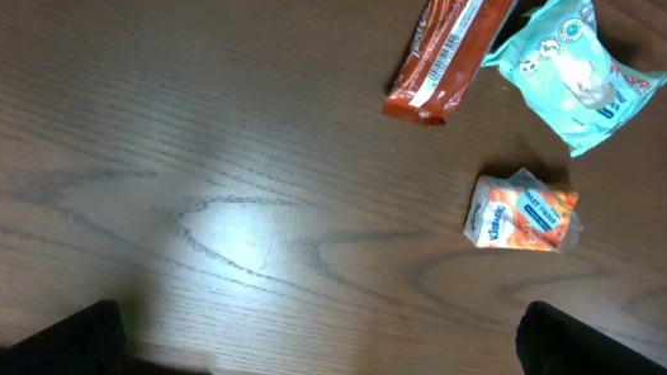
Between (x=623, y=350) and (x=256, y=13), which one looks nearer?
(x=623, y=350)

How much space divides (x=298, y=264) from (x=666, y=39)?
329 mm

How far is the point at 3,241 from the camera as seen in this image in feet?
0.980

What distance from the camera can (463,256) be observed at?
366 mm

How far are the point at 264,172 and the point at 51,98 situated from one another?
15.0 cm

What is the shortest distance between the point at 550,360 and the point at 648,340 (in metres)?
0.483

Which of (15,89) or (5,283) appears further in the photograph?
(5,283)

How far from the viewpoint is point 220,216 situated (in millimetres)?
316

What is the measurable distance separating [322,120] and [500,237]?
0.165m

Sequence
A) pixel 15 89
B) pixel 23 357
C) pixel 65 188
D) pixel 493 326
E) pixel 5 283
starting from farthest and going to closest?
1. pixel 493 326
2. pixel 5 283
3. pixel 65 188
4. pixel 15 89
5. pixel 23 357

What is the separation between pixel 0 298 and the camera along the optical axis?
0.318 meters

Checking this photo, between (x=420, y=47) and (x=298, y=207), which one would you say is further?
(x=298, y=207)

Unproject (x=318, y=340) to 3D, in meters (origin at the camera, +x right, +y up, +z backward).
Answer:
(-0.014, -0.141, -0.383)

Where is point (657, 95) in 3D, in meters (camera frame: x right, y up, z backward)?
(0.255, 0.072, -0.327)

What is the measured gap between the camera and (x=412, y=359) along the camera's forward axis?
1.345ft

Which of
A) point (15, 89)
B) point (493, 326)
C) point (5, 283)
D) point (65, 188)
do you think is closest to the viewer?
point (15, 89)

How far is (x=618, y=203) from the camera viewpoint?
0.367m

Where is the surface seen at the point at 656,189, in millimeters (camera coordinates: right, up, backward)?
(282, -1, -366)

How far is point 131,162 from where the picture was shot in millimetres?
289

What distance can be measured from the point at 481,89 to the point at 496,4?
6.5 cm

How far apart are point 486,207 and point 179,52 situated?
24.6 centimetres

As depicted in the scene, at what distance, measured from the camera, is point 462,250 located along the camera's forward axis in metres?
0.363

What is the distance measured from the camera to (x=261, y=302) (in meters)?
0.356
